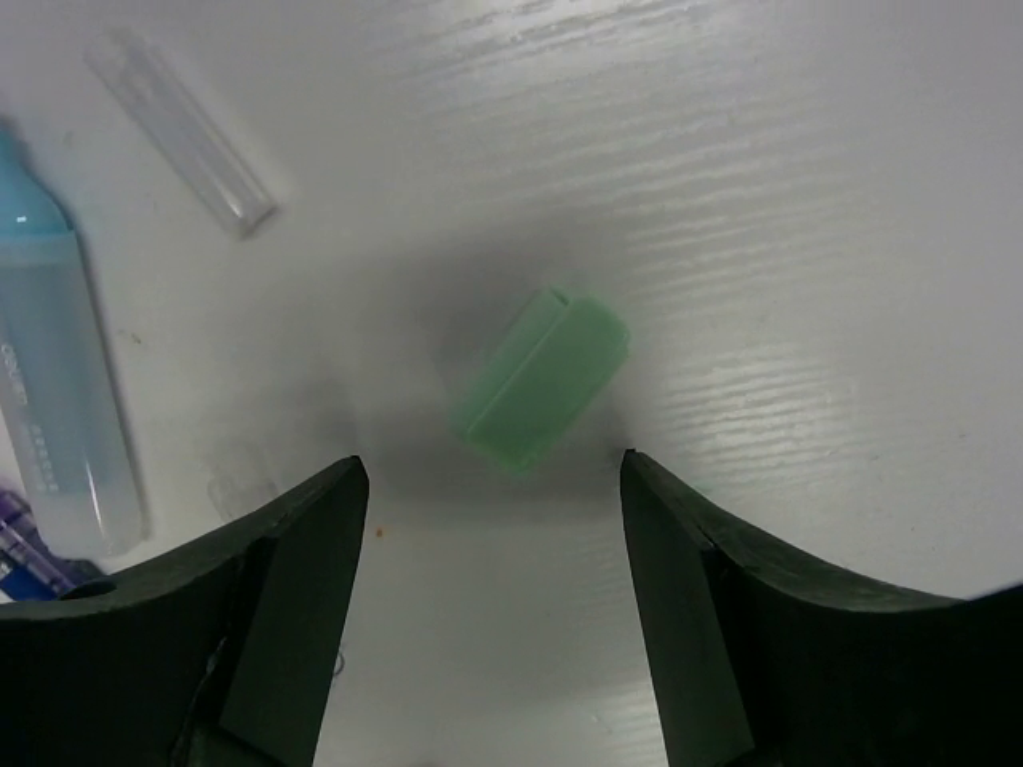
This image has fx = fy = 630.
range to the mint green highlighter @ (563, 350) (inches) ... 5.2
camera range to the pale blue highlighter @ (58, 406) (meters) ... 0.144
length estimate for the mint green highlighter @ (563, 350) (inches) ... 1.6
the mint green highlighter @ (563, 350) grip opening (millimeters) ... 23
